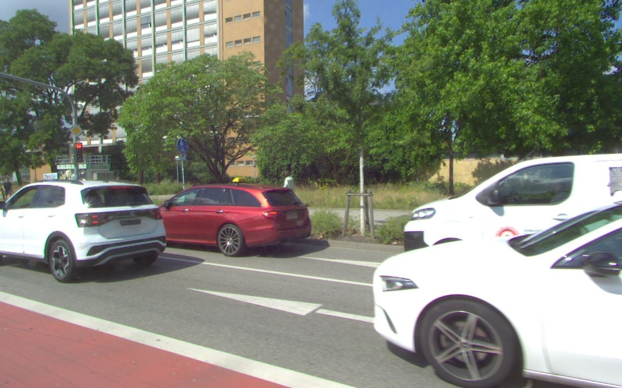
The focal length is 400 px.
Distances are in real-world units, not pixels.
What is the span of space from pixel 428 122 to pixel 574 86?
6609 millimetres

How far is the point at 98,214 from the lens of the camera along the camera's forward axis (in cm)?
599

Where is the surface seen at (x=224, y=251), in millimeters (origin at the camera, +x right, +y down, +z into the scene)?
(-1829, 1170, 8400)

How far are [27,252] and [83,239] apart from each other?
1.47 metres

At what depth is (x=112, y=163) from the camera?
152 ft

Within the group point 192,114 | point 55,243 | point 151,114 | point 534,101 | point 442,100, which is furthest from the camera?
point 192,114

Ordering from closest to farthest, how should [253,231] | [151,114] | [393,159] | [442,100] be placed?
1. [253,231]
2. [442,100]
3. [151,114]
4. [393,159]

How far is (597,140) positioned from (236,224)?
14.5 m

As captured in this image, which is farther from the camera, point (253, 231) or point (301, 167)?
point (301, 167)

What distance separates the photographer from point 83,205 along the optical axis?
6116 millimetres

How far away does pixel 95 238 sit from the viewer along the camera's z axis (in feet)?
19.6

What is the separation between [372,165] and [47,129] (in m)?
35.6

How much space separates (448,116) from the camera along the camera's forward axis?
15.5m

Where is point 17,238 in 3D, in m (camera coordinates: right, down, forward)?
(-5.07, 0.75, 6.69)

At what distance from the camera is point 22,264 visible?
7354mm

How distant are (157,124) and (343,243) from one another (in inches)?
528

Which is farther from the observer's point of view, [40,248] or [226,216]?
[226,216]

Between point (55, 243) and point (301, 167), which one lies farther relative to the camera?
point (301, 167)

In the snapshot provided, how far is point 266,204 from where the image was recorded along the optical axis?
816 centimetres

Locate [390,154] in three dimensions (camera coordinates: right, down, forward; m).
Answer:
(5.56, -2.66, 28.70)

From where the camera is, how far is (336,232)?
1064 centimetres

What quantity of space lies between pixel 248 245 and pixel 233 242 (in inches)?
14.7

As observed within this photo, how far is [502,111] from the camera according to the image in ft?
45.3
